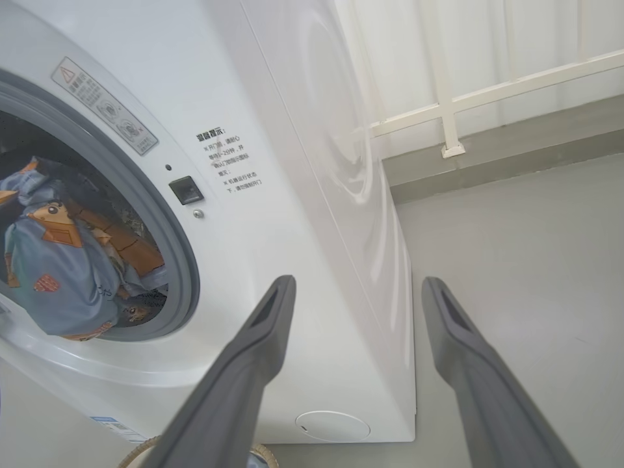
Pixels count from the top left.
Distance of the pale railing at column 520, row 85 from the lens? Tell me briefly.
Close to 82.6 cm.

From the camera, how far is the spot at pixel column 81, row 46? Tell me briefly.
Somewhere near 20.5 cm.

Which object lies further away from the lens, the spot at pixel column 558, row 106 or the spot at pixel column 339, row 262? Answer in a sentence.
The spot at pixel column 558, row 106 sits farther back.

Work out which of the spot at pixel column 36, row 294 and the spot at pixel column 467, row 25 is closer to the camera. Answer in a sentence.
That would be the spot at pixel column 36, row 294.

Estimate depth: the spot at pixel column 428, row 226. Answer in a sentence.
Its depth is about 88.1 cm.

What distance is the spot at pixel column 312, row 166 from the camera at? Tell me briefly.
Depth: 26.8 cm.

